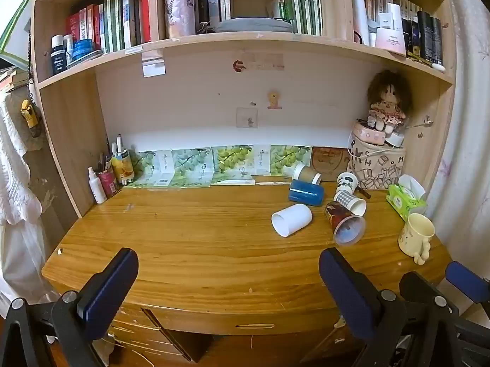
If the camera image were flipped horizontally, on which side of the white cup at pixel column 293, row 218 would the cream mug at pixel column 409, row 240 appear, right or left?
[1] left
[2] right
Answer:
[1]
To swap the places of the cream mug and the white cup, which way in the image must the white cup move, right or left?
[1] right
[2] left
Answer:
[1]
